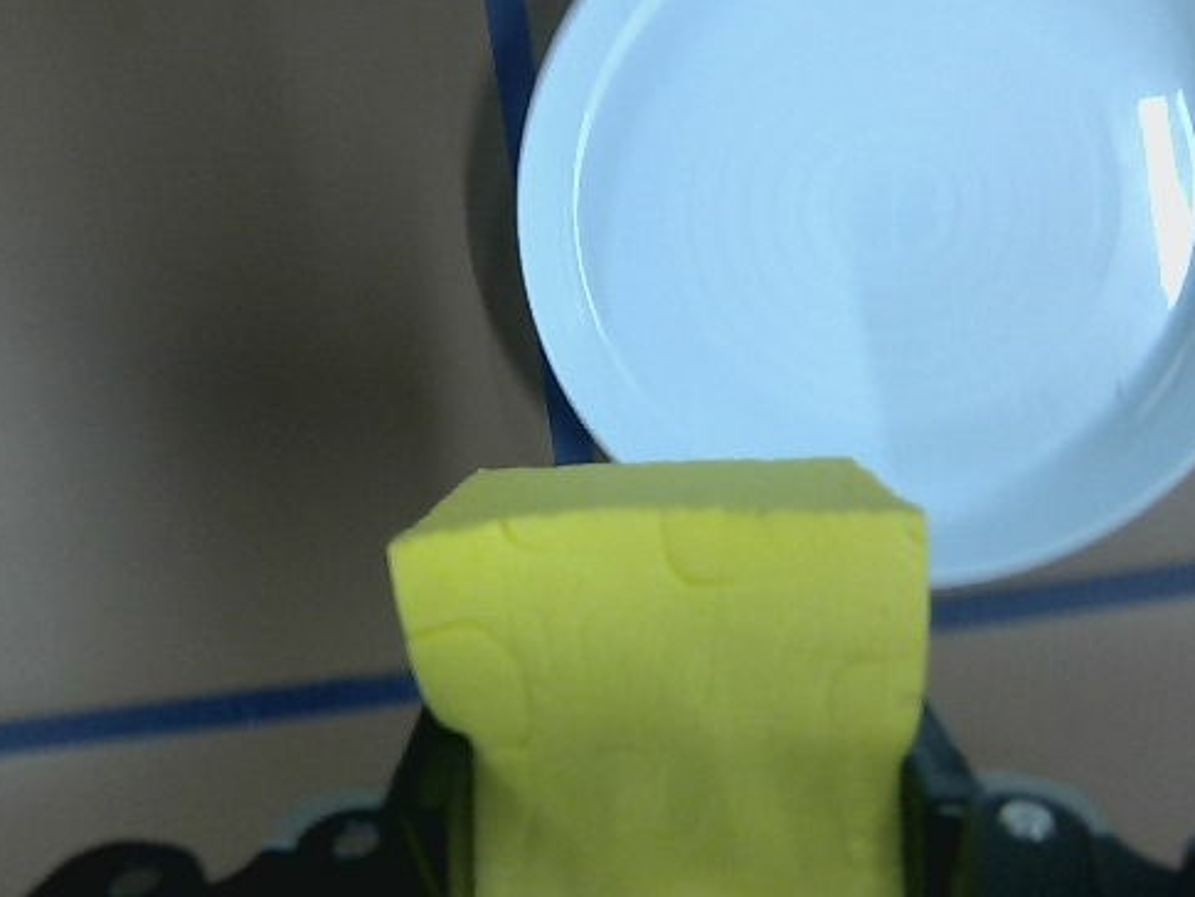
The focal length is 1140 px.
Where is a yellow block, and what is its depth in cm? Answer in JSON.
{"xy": [664, 666], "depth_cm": 13.5}
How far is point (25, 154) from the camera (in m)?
0.291
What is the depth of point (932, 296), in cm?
28.8
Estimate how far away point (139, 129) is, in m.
0.289
